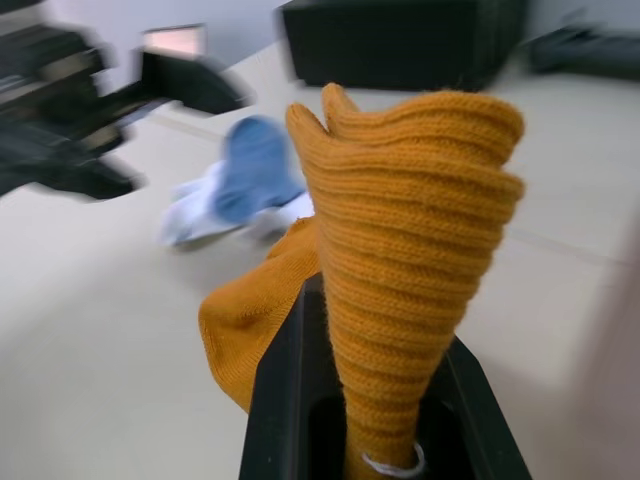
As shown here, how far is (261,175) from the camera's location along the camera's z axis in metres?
0.38

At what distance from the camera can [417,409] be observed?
57 millimetres

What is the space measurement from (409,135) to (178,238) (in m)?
0.36

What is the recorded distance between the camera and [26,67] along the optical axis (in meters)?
0.17

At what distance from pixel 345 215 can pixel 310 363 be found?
0.079 feet

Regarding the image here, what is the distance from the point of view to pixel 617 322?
0.23 meters

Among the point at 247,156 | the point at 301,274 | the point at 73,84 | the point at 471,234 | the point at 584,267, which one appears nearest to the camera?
the point at 471,234

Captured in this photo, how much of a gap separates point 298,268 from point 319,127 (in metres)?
0.05

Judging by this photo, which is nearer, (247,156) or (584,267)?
(584,267)

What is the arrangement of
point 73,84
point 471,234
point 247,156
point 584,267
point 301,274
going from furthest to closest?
point 247,156 → point 584,267 → point 73,84 → point 301,274 → point 471,234

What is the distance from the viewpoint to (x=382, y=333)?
0.05m

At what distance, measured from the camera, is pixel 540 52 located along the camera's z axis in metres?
0.47

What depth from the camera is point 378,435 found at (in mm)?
55

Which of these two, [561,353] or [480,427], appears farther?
[561,353]

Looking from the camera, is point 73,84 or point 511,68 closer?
point 73,84

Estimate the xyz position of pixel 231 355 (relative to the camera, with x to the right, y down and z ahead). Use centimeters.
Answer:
(-2.6, 3.5, 11.5)

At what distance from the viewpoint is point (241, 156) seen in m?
0.38

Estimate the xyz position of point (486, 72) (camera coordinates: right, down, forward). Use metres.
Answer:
(0.203, -0.201, 0.470)

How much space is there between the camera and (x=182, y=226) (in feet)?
1.24

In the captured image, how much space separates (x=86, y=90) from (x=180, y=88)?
49mm

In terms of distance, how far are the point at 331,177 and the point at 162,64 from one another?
8.20 inches

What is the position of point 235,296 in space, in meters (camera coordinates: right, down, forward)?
(-0.025, 0.018, 0.118)
